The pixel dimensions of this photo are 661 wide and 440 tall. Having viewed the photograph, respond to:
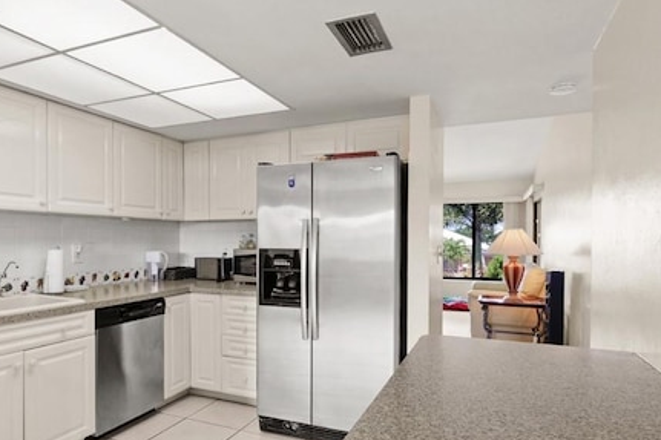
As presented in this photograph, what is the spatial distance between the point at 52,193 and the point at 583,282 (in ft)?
13.2

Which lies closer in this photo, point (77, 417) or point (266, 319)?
point (77, 417)

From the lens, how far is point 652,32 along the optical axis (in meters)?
1.42

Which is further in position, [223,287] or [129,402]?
[223,287]

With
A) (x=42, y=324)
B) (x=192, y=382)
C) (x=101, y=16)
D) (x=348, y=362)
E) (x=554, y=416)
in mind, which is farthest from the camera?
(x=192, y=382)

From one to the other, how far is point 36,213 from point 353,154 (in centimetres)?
220

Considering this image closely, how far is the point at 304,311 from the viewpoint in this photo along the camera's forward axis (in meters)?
2.90

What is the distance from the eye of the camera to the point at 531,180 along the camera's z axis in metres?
8.58

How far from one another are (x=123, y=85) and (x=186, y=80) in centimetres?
38

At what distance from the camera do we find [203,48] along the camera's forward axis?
216 centimetres

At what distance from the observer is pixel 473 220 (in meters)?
10.2

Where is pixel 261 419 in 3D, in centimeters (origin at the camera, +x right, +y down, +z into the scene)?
(-48, 136, 300)

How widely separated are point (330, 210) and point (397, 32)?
1.17 metres

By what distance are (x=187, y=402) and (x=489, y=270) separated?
25.1 feet

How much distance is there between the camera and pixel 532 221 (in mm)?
8417

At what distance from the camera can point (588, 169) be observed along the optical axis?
12.6 feet

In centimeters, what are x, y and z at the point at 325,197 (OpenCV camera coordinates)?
(-4, -14, 293)

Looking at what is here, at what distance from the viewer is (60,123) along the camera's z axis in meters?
2.85

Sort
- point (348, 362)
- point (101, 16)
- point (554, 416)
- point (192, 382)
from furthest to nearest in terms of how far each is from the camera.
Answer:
point (192, 382) > point (348, 362) > point (101, 16) > point (554, 416)

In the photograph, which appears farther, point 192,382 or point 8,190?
point 192,382

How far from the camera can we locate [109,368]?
272 centimetres

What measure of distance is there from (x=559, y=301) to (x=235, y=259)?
10.4ft

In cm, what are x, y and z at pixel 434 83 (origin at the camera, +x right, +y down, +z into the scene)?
(60, -80, 276)
